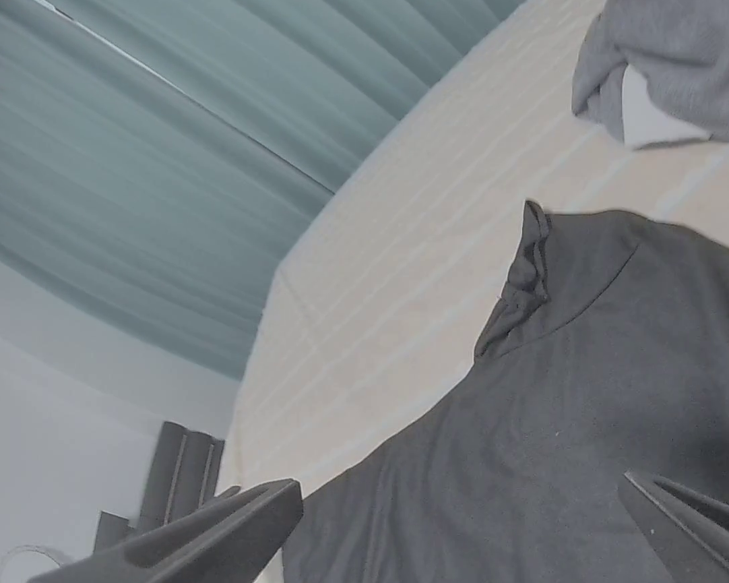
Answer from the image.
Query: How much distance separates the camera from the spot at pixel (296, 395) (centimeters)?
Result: 63.2
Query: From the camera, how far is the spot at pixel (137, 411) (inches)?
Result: 80.8
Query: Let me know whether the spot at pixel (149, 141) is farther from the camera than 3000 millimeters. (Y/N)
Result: N.
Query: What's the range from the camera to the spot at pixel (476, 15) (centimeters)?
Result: 105.4
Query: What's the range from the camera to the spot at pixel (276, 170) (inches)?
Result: 59.3
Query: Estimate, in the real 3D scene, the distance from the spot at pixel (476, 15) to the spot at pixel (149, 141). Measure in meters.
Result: 1.425
